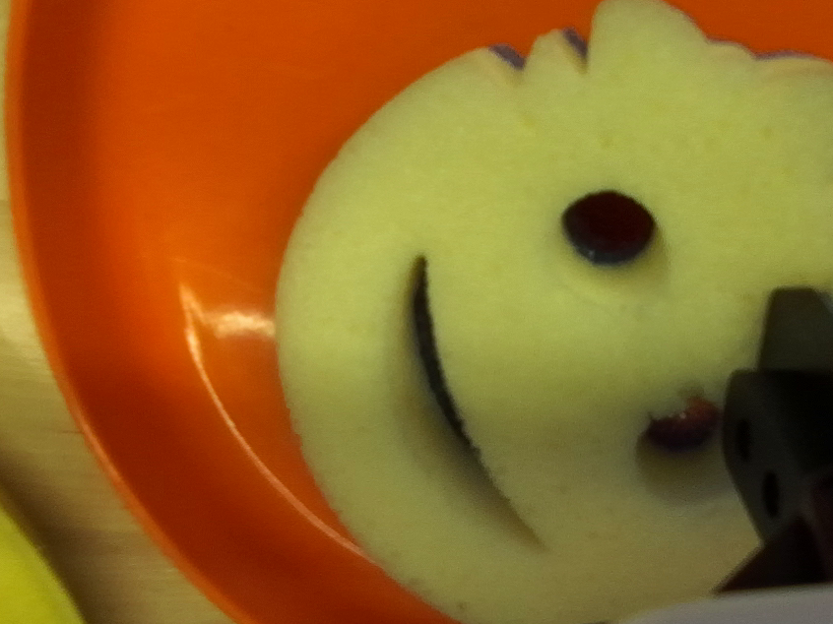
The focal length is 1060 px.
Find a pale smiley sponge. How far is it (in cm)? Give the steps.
Location: (492, 349)
Endpoints: (418, 593), (704, 34)
Size in the image = sqrt((704 - 418)^2 + (593 - 34)^2) = 628 px
True size ≈ 10.1 cm
Distance from the camera = focal length * true size / size in the image = 1060 * 10.1 / 628 = 17.0 cm
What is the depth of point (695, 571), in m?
0.172
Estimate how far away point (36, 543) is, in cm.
20.5
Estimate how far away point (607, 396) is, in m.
0.166
